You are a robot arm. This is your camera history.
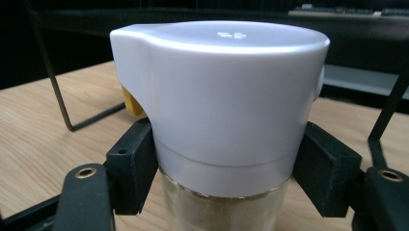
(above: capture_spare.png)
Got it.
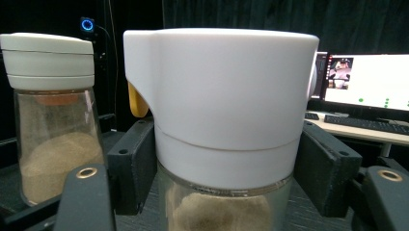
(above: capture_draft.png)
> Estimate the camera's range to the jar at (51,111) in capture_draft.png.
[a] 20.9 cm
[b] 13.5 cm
b
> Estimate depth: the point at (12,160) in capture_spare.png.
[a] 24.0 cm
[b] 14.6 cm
a
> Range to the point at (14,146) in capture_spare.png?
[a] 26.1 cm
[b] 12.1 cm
a
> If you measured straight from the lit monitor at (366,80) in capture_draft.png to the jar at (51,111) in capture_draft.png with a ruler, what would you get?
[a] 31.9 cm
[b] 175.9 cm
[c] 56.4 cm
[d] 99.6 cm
b
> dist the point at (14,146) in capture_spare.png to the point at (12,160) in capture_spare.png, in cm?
3.1 cm
